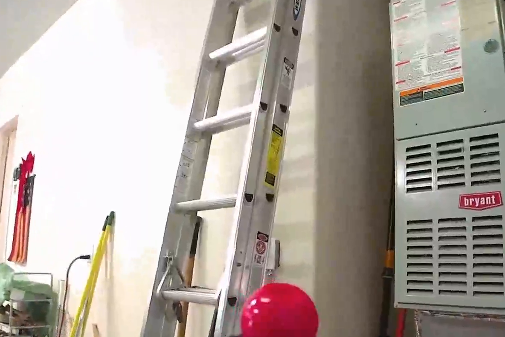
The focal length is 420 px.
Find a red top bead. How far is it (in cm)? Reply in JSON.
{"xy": [278, 315], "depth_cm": 10.4}
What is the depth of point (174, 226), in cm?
143.2
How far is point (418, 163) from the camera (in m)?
1.218
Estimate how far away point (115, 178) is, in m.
2.323
